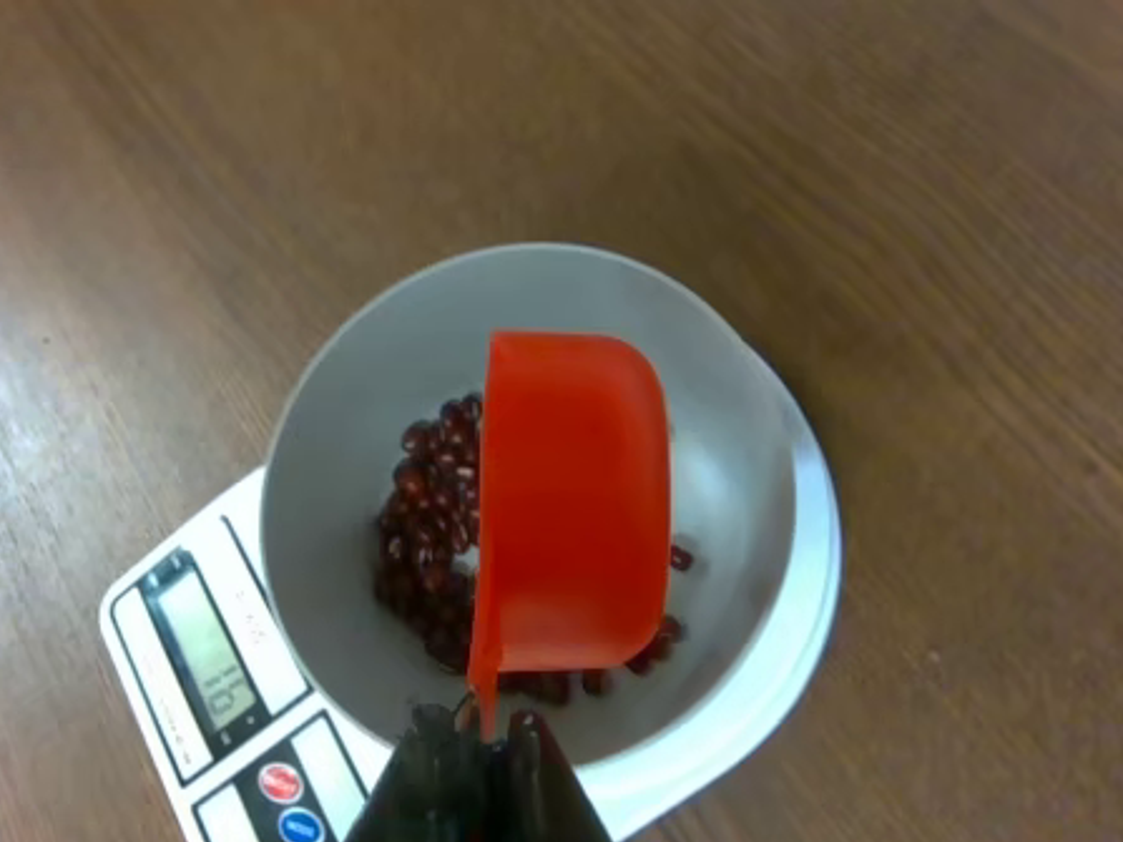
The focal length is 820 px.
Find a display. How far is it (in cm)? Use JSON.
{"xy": [212, 664], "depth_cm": 25.9}
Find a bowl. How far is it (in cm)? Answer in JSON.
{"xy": [403, 360], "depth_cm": 21.4}
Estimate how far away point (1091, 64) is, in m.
0.267
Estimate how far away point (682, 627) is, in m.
0.203
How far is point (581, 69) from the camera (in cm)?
31.5
